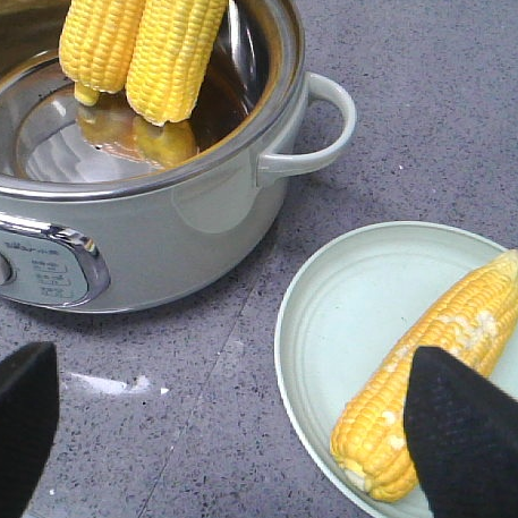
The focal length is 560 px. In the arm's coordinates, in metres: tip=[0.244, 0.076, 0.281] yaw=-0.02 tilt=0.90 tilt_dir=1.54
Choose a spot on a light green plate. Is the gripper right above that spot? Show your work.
Light green plate: pixel (359, 291)
Where the gripper would land: (222, 501)
Offset right in the picture ≈ 0.089 m
Offset up in the picture ≈ 0.129 m
Picture right, in the arm's axes = (cos(yaw), sin(yaw)) = (cos(-0.02), sin(-0.02)) = (1.000, -0.020)
Picture up, in the arm's axes = (-sin(yaw), cos(yaw)) = (0.020, 1.000)
Move = offset right × picture right + offset up × picture up = 0.089 × (1.000, -0.020) + 0.129 × (0.020, 1.000) = (0.092, 0.127) m
Goal = tip + move = (0.244, 0.076) + (0.092, 0.127) = (0.336, 0.203) m
Length of the move = √(0.092² + 0.127²) = 0.157 m
Lined up (within 0.02 m)? 0.157 ≥ 0.02, so no
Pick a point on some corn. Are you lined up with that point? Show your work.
Corn: pixel (181, 19)
Where the gripper would land: (222, 501)
Offset right in the picture ≈ -0.032 m
Offset up in the picture ≈ 0.250 m
Picture right, in the arm's axes = (cos(yaw), sin(yaw)) = (cos(-0.02), sin(-0.02)) = (1.000, -0.020)
Picture up, in the arm's axes = (-sin(yaw), cos(yaw)) = (0.020, 1.000)
Move = offset right × picture right + offset up × picture up = -0.032 × (1.000, -0.020) + 0.250 × (0.020, 1.000) = (-0.027, 0.251) m
Goal = tip + move = (0.244, 0.076) + (-0.027, 0.251) = (0.217, 0.327) m
Length of the move = √((-0.027)² + 0.251²) = 0.252 m
Lined up (within 0.02 m)? 0.252 ≥ 0.02, so no
